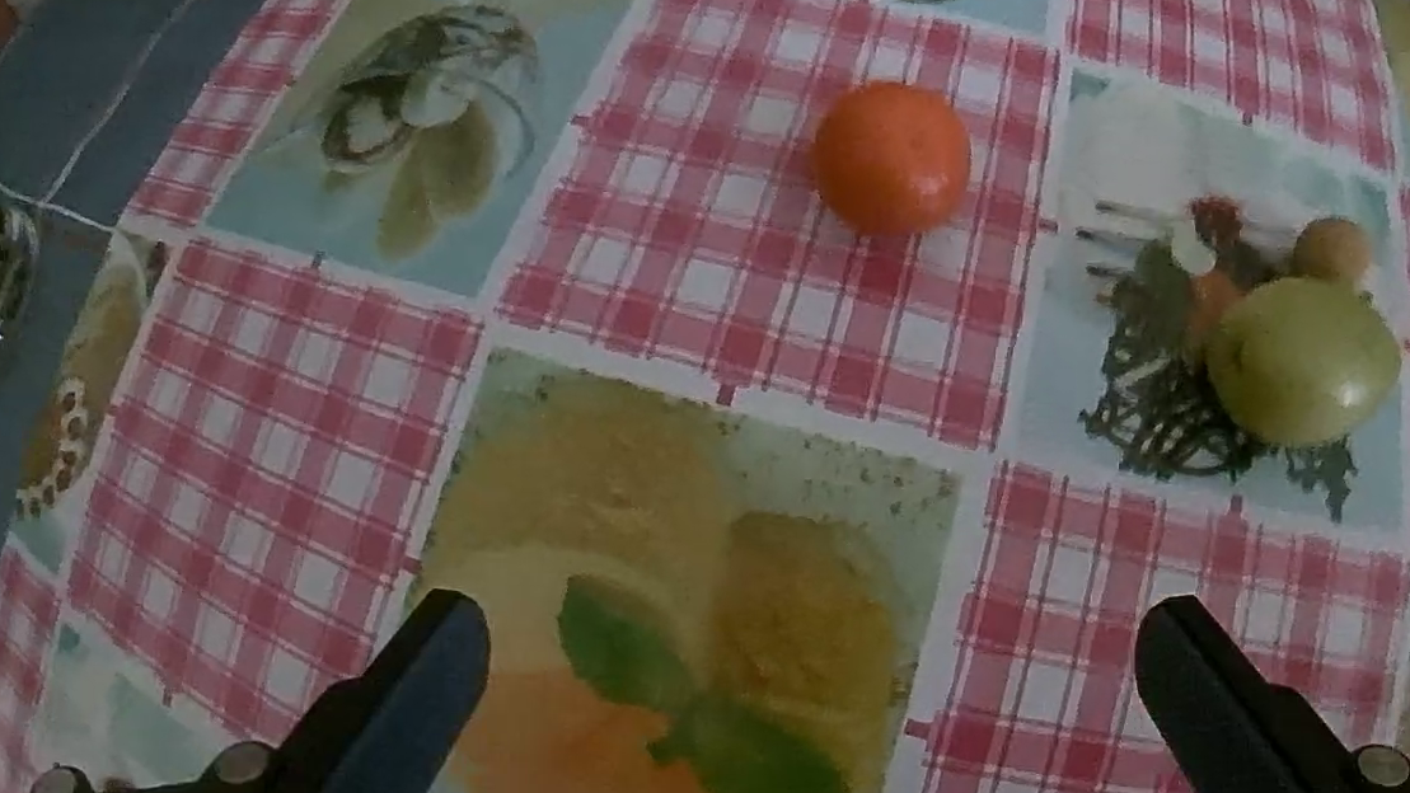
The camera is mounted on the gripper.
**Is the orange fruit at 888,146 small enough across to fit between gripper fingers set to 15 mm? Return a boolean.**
False

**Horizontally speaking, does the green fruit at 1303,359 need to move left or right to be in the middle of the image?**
Left.

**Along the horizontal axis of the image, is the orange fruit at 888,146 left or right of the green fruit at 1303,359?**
Left.

